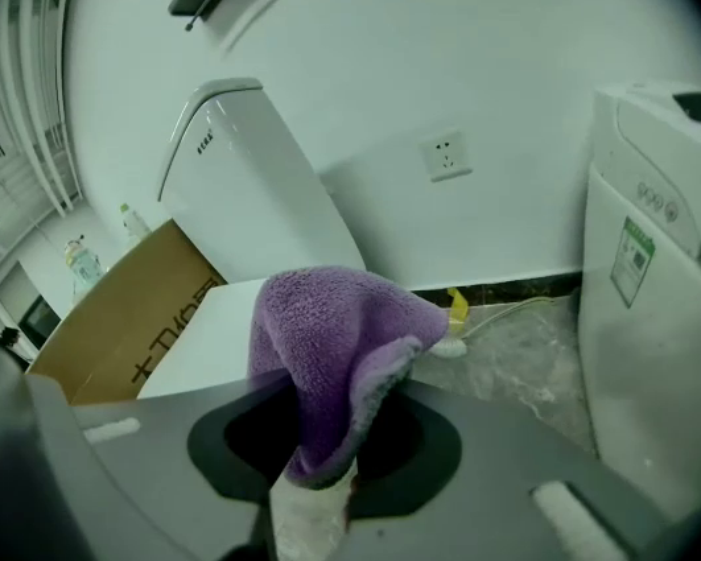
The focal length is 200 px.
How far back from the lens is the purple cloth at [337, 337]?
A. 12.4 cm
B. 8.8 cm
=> B
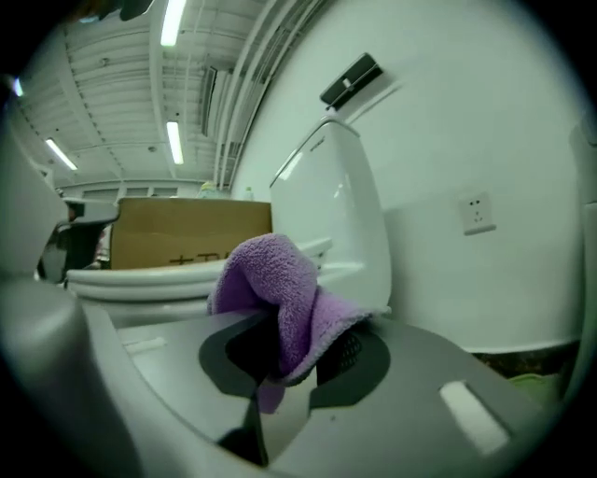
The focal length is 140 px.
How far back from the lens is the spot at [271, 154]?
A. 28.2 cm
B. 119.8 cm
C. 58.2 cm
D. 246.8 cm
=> B
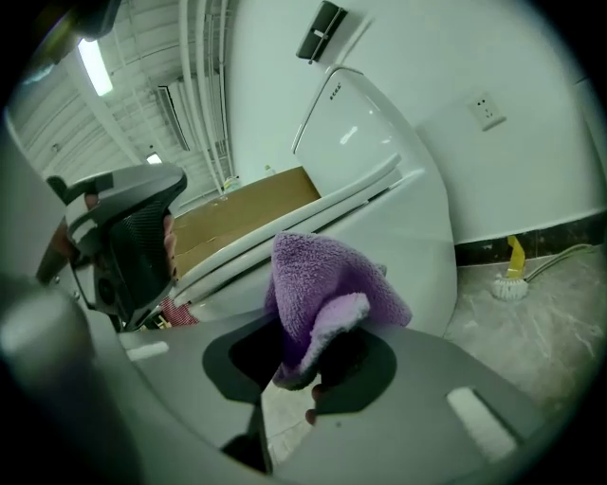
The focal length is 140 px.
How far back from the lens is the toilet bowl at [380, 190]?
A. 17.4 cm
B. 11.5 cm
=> A
